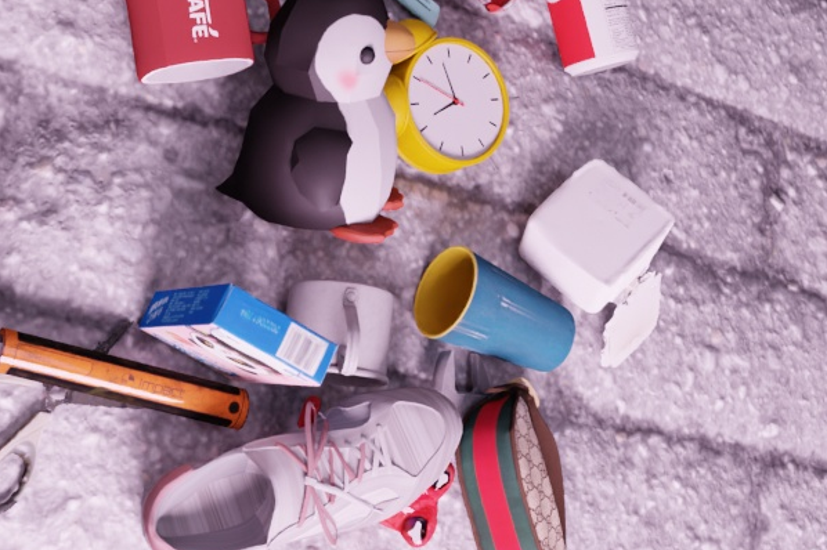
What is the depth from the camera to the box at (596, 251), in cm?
111.8
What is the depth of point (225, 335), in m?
0.86
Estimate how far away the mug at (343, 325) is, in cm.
94.1
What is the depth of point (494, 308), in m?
1.00
